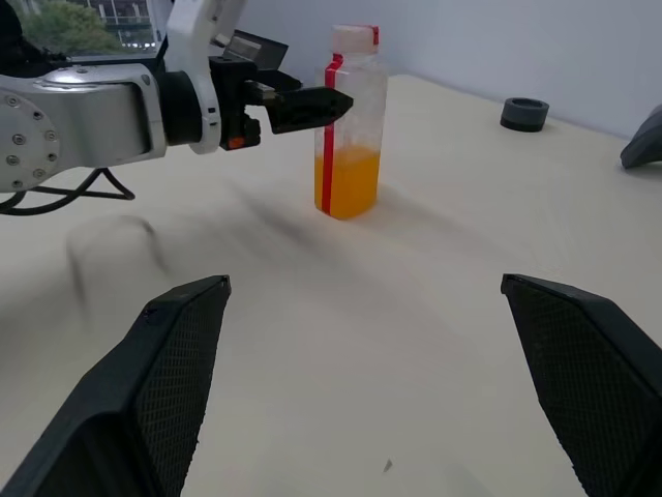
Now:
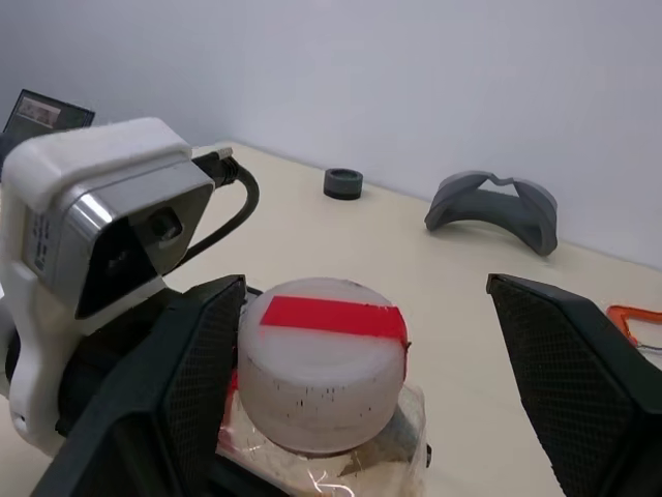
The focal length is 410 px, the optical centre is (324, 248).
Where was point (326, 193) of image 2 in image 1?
[503, 123]
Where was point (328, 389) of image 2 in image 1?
moved
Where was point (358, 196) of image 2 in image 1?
[540, 128]
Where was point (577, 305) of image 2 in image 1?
on the gripper
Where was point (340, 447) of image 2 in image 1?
moved
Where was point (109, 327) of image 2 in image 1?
moved
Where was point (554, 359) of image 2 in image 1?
on the gripper
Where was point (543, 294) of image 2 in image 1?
on the gripper
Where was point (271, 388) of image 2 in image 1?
moved
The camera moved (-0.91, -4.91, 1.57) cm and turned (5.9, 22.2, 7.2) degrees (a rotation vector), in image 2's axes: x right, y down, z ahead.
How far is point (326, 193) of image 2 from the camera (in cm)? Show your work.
In image 1: (503, 123)
Lens distortion: small
Without the rotation = (503, 123) rotated by (-5.9, -22.2, -7.2) degrees = (320, 166)
Disparity in y = 166 - 193 = -27 px
Pixels from centre = 166 - 248 = -82 px
Depth = (focal length * move down - pixels from centre * move ahead) / disparity = (410 * (-4.91) - (-82) * 1.57) / (-27) = (-2013.1 - (-128.74)) / (-27) = -1884.36 / (-27) = 69.8 cm
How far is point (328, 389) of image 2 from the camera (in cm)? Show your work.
In image 1: it moved, so can't triangulate
Estimated depth ≈ 8.8 cm
